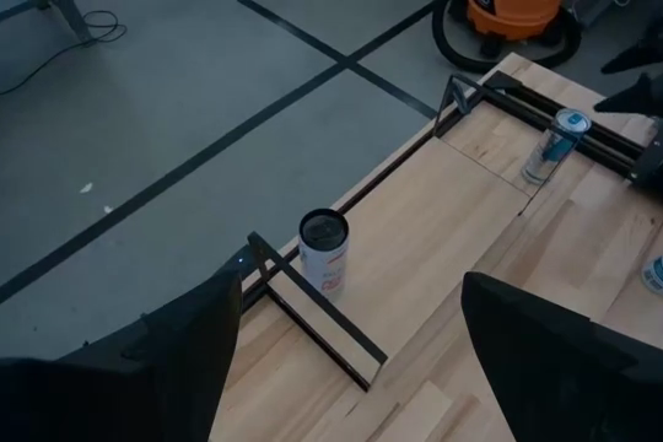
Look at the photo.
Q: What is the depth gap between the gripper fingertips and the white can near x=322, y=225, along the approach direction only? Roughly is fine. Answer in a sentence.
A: In the pointing direction, the distance still to close between the jaws and the white can near x=322, y=225 is 31 cm.
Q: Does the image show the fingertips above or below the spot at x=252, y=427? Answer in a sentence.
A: The fingertips appear above the spot at x=252, y=427 in the image.
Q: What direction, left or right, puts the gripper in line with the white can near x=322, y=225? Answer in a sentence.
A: Aligning the TCP with the white can near x=322, y=225 requires a shift to the left.
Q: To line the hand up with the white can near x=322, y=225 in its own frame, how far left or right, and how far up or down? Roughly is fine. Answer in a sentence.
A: To center the white can near x=322, y=225 on the tool axis, the gripper moves 2 cm to the left and 9 cm down.
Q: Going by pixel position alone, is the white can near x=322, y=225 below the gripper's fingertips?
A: No.
